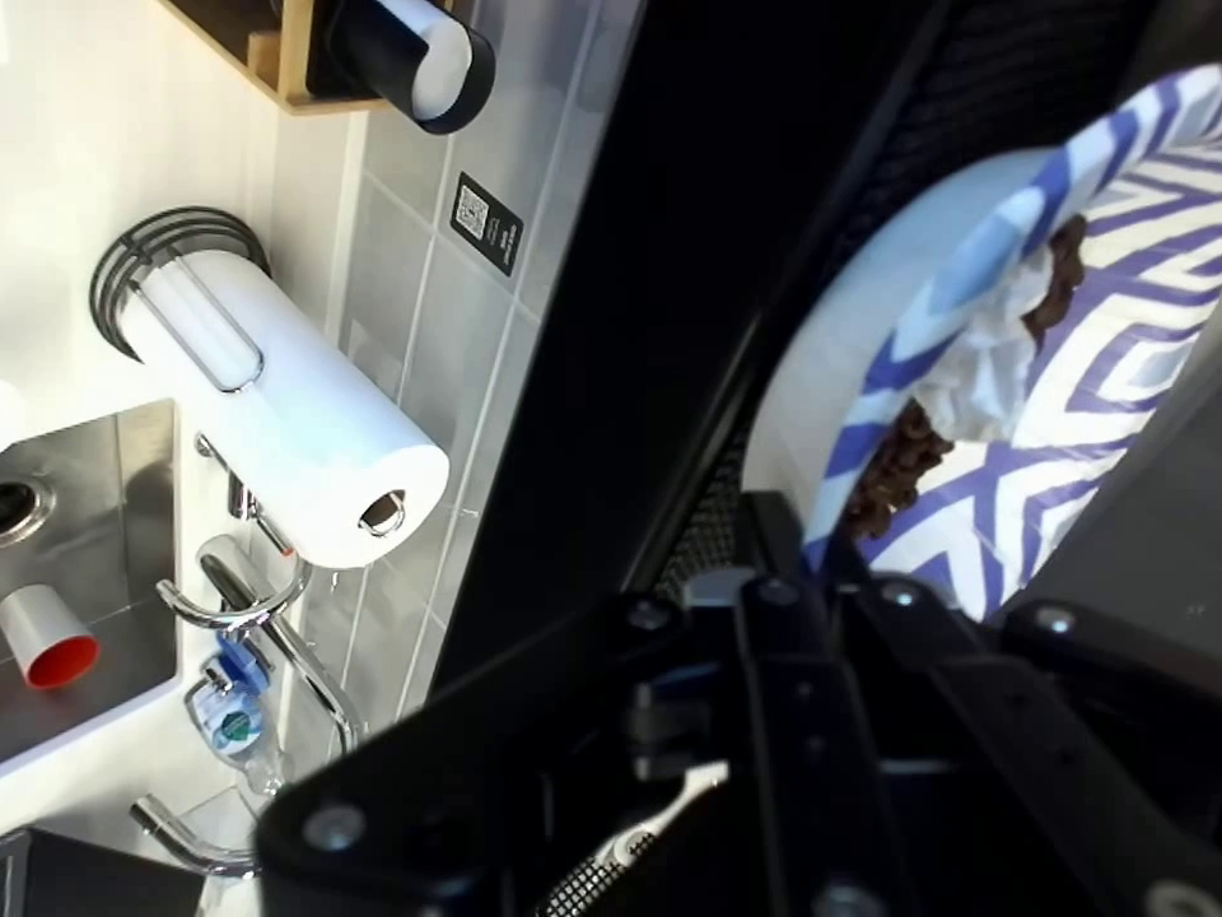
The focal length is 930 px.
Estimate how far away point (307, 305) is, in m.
0.93
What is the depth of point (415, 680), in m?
1.17
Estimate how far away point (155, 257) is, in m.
0.82
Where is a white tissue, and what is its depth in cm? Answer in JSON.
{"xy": [970, 390], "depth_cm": 19.6}
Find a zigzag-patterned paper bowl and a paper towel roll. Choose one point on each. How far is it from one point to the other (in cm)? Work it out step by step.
Zigzag-patterned paper bowl: at (1083, 418), depth ≈ 22.8 cm
Paper towel roll: at (320, 443), depth ≈ 72.1 cm
Offset across the image ≈ 34.1 cm
Depth offset = 72.1 − 22.8 = 49.3 cm
Total distance = √(offset across the image² + depth offset²) = √(34.1² + 49.3²) = 59.9 cm
